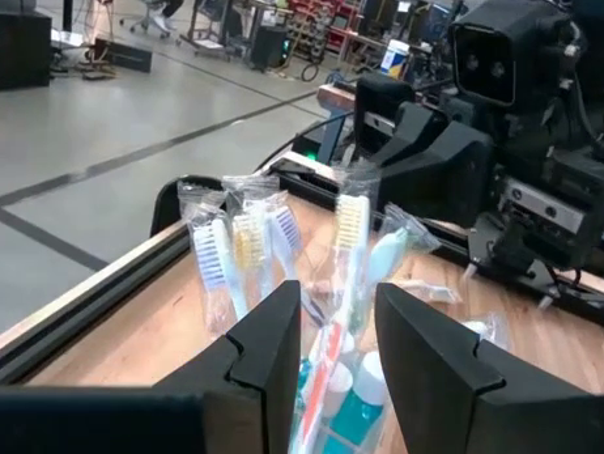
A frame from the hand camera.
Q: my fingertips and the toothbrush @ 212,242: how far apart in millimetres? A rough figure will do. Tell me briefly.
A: Around 101 millimeters to the toothbrush @ 212,242.
